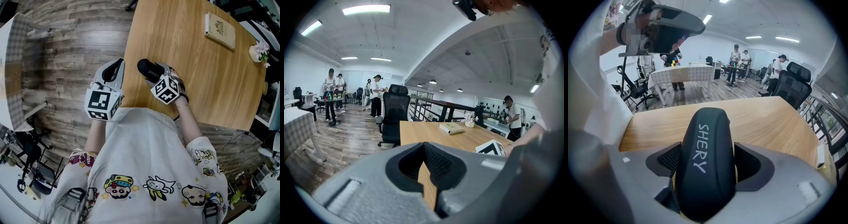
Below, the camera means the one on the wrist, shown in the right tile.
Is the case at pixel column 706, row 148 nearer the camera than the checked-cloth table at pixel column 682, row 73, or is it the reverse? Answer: the case
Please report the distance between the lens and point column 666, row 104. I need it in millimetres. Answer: 1492 millimetres
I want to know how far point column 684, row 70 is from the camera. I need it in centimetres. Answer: 106.6 centimetres
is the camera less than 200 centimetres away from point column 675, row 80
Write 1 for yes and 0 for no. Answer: 1
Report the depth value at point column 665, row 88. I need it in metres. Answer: 2.124 metres
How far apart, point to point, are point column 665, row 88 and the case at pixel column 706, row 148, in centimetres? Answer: 271.2 centimetres
